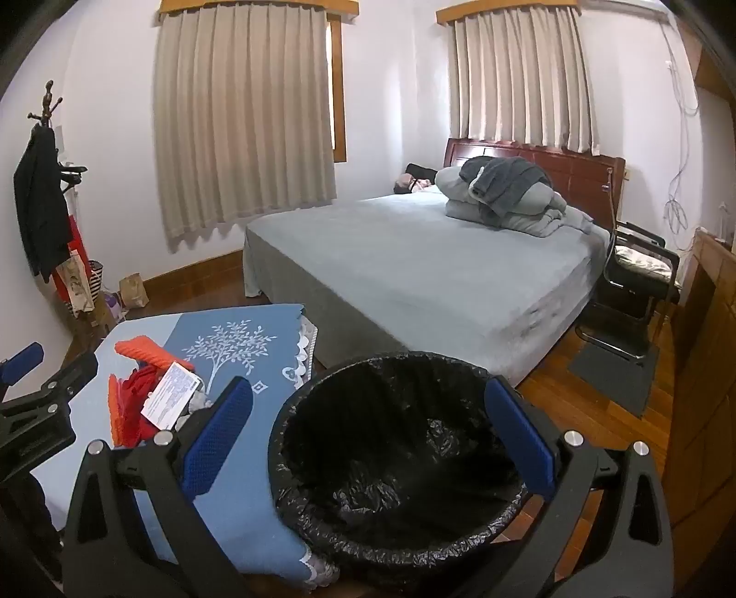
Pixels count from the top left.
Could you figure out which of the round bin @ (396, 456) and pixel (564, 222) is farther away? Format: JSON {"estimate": "pixel (564, 222)"}
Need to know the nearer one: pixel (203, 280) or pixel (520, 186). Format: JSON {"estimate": "pixel (520, 186)"}
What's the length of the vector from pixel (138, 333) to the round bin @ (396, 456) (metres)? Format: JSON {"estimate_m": 0.67}
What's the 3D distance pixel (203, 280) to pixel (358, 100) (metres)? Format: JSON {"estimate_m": 2.24}
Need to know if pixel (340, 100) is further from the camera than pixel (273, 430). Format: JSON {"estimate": true}
